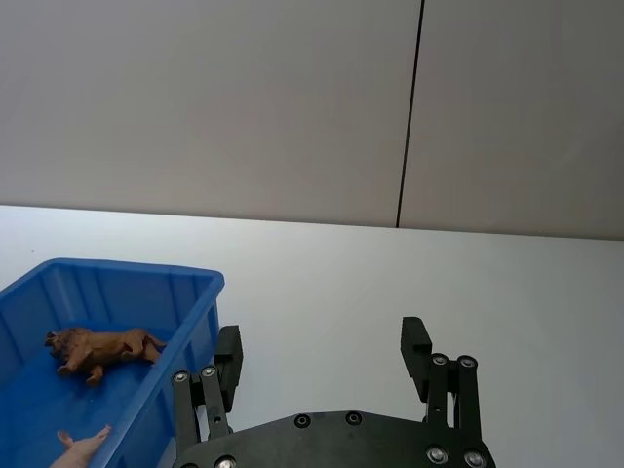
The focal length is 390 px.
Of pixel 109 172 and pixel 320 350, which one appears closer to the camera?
pixel 320 350

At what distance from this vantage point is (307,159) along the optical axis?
573 mm

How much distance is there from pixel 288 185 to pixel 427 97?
9.27 inches

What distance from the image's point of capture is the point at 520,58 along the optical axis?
0.477 m

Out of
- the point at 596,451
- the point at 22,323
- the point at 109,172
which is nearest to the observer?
the point at 596,451

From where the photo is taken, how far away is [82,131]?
0.592 m

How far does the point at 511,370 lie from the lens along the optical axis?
341mm

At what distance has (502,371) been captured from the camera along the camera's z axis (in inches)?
13.34

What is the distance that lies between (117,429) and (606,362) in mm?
402

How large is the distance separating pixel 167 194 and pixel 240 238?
0.535 feet

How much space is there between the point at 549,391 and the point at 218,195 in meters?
0.498

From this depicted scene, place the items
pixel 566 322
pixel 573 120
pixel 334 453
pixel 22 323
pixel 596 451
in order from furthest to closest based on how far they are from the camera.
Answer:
1. pixel 573 120
2. pixel 566 322
3. pixel 22 323
4. pixel 596 451
5. pixel 334 453

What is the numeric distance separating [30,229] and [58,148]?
13.6 centimetres

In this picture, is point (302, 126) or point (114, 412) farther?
point (302, 126)

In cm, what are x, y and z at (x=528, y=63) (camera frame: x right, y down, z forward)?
(27.4, -21.5, 47.8)

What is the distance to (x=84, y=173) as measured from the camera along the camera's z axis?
0.626 metres

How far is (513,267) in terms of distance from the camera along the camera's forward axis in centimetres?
49.3

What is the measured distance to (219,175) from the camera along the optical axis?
602 mm

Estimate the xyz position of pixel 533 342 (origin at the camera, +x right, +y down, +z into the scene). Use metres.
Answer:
(0.218, 0.106, 0.371)

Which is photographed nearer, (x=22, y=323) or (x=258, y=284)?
(x=22, y=323)

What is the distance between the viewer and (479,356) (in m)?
0.356

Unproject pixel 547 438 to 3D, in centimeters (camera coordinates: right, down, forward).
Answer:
(17.6, 15.1, 28.2)

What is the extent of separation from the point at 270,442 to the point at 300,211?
0.512m
